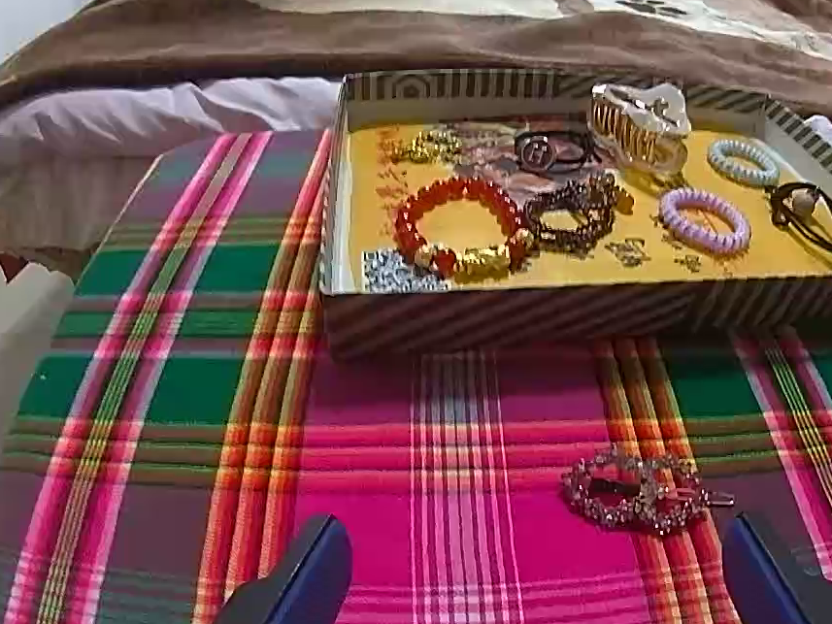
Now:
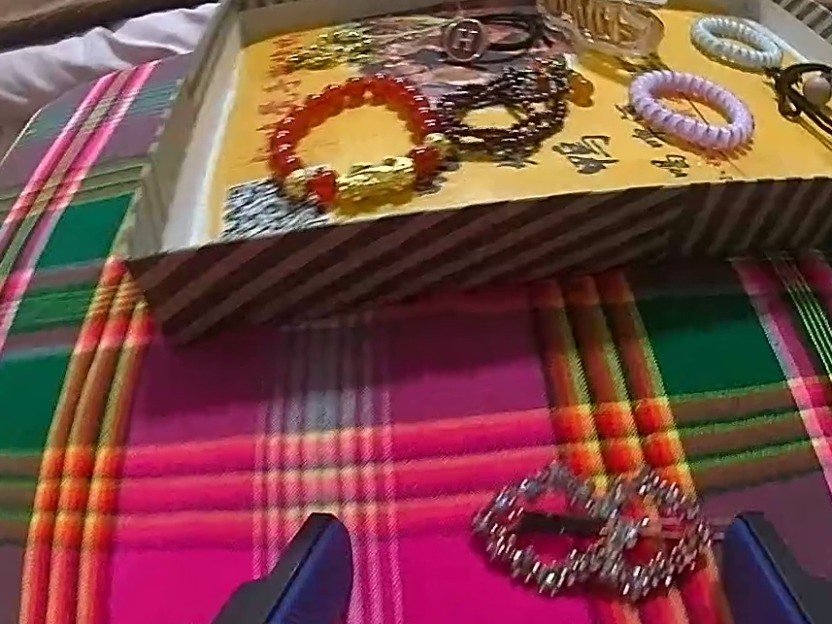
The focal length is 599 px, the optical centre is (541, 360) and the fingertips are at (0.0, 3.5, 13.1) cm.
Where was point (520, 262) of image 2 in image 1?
[585, 326]
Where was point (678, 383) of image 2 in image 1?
[689, 410]
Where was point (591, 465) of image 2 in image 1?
[632, 455]
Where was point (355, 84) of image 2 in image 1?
[456, 182]
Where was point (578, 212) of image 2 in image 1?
[625, 296]
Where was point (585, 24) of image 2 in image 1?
[627, 146]
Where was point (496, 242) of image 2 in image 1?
[569, 312]
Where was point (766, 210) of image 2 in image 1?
[754, 298]
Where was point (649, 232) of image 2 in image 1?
[672, 311]
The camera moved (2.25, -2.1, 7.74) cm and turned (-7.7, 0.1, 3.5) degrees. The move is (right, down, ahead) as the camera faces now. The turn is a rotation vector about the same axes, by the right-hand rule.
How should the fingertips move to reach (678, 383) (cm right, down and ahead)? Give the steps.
Same point in image 1: (689, 410)
Lens distortion: small
Without the rotation = (689, 410) rotated by (7.7, -0.1, -3.5) degrees = (688, 320)
Shift in y = 320 - 383 = -63 px
Pixels from centre = 320 - 360 = -40 px
Depth = (focal length * move down - pixels from centre * move ahead) / shift = (599 * (-2.1) - (-40) * 7.74) / (-63) = (-1257.9 - (-309.6)) / (-63) = -948.3 / (-63) = 15.1 cm
Right of the camera = (x - centre x) * depth / focal length = (678 - 541) * 15.1 / 599 = 3.5 cm
Down from the camera = (y - centre y) * depth / focal length = (383 - 360) * 15.1 / 599 = 0.6 cm
Offset = (right, down, depth) - fingertips = (3.5, 0.6, 15.1) - (0.0, 3.5, 13.1) = (3.5, -2.9, 2.0) cm
Between the fingers? no
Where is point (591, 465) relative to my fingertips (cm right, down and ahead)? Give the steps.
Same point in image 1: (632, 455)
Lens distortion: small
Without the rotation = (632, 455) rotated by (7.7, -0.1, -3.5) degrees = (633, 368)
Shift in y = 368 - 465 = -97 px
Pixels from centre = 368 - 360 = 8 px
Depth = (focal length * move down - pixels from centre * move ahead) / shift = (599 * (-2.1) - 8 * 7.74) / (-97) = (-1257.9 - 61.92) / (-97) = -1319.82 / (-97) = 13.6 cm
Right of the camera = (x - centre x) * depth / focal length = (591 - 541) * 13.6 / 599 = 1.1 cm
Down from the camera = (y - centre y) * depth / focal length = (465 - 360) * 13.6 / 599 = 2.4 cm
Offset = (right, down, depth) - fingertips = (1.1, 2.4, 13.6) - (0.0, 3.5, 13.1) = (1.1, -1.1, 0.5) cm
Between the fingers? maybe
